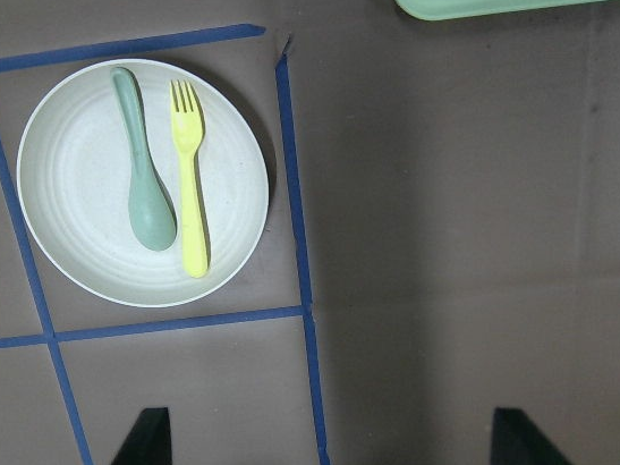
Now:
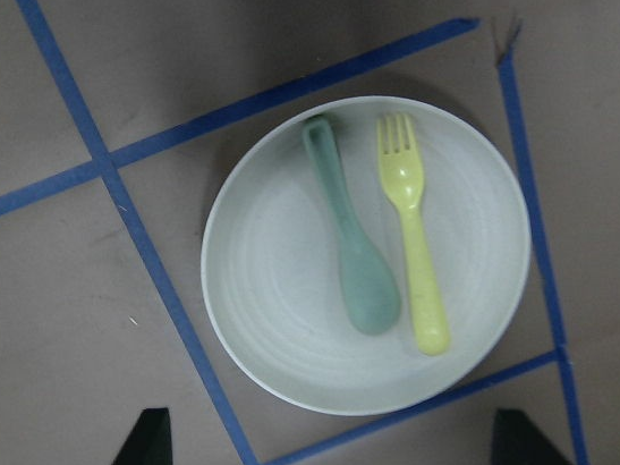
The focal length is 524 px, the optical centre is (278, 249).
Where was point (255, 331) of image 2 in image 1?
[65, 223]
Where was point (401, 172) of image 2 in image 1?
[185, 128]
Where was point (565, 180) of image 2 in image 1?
[318, 169]
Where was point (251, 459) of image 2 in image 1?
[49, 327]
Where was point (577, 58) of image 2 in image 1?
[335, 76]
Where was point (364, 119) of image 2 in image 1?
[164, 82]
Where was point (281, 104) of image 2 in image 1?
[105, 57]
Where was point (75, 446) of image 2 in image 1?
out of view
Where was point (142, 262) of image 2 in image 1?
out of view
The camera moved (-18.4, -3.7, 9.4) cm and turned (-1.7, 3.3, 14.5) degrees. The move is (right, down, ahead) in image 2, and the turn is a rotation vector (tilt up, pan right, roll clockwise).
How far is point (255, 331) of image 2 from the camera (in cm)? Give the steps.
In image 1: (65, 223)
Lens distortion: small
Without the rotation = (65, 223) rotated by (1.7, -3.3, -14.5) degrees = (27, 266)
Parallax in x = 27 - 255 = -228 px
Pixels from centre = 27 - 278 = -251 px
Depth = (focal length * move right - pixels from centre * move ahead) / parallax = (524 * (-18.4) - (-251) * 9.4) / (-228) = (-9641.6 - (-2359.4)) / (-228) = -7282.2 / (-228) = 31.9 cm
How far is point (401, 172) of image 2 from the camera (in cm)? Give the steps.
In image 1: (185, 128)
Lens distortion: small
Without the rotation = (185, 128) rotated by (1.7, -3.3, -14.5) degrees = (123, 142)
Parallax in x = 123 - 401 = -278 px
Pixels from centre = 123 - 278 = -155 px
Depth = (focal length * move right - pixels from centre * move ahead) / parallax = (524 * (-18.4) - (-155) * 9.4) / (-278) = (-9641.6 - (-1457)) / (-278) = -8184.6 / (-278) = 29.4 cm
